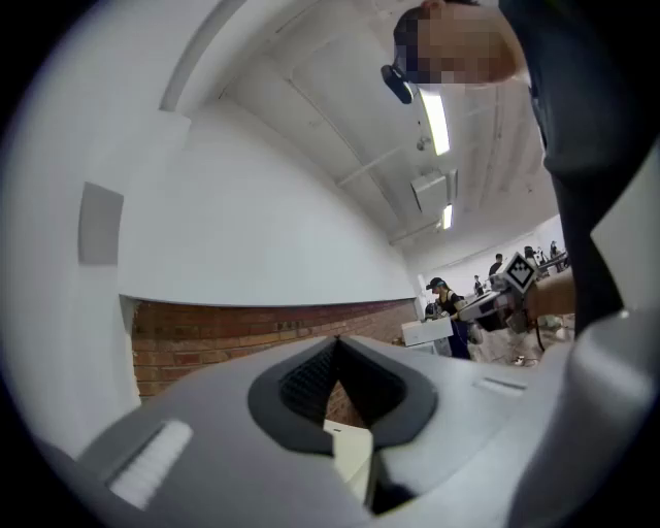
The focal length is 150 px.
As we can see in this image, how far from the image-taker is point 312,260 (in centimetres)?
107.9

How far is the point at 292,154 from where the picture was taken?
1.402 metres

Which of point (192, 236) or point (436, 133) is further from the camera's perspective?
point (436, 133)

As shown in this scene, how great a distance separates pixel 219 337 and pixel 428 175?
2863 millimetres

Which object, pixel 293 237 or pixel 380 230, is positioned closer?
pixel 293 237

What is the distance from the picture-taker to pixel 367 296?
61.98 inches

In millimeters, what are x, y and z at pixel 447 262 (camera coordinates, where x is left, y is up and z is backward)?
(-3439, -61, -4075)

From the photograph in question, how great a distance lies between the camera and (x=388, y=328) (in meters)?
2.091

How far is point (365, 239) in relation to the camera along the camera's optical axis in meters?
2.214

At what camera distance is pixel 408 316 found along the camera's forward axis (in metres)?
3.277

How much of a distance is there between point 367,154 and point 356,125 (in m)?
0.450

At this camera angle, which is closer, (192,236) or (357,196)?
(192,236)

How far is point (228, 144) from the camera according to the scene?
76.5 centimetres

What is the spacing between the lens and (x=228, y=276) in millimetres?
577

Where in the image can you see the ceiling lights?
(434,120)

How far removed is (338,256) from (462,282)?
503.7cm

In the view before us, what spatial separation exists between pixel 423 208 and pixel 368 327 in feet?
7.368

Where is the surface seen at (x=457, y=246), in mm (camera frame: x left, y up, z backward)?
(-3713, 403, -3909)
